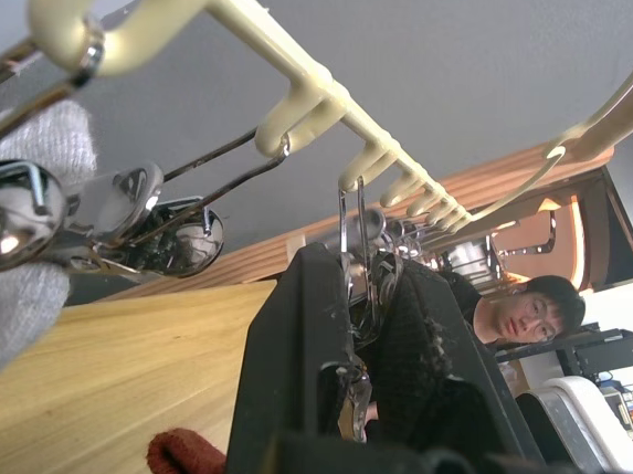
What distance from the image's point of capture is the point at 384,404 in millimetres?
75

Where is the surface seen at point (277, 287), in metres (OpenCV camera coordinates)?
(-0.007, 0.009, 0.078)

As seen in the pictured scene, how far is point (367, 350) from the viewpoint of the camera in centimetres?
8.3

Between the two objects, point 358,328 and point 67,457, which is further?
point 67,457

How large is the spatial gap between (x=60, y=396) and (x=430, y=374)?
0.29 m

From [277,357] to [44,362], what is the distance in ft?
0.93

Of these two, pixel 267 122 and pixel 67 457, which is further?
pixel 67 457

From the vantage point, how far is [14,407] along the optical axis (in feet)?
0.82

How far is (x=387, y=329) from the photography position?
8.0 centimetres

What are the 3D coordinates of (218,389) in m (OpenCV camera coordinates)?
(-0.090, 0.140, 0.397)

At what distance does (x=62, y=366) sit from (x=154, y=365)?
7.7cm

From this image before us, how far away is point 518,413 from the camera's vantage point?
0.06m

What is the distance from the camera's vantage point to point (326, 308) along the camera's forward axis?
0.07 metres

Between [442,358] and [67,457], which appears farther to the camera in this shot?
[67,457]

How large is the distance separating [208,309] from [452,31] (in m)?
0.40

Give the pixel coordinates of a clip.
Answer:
(352, 249)

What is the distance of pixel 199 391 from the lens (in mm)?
376

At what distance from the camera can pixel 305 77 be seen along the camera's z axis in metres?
0.10
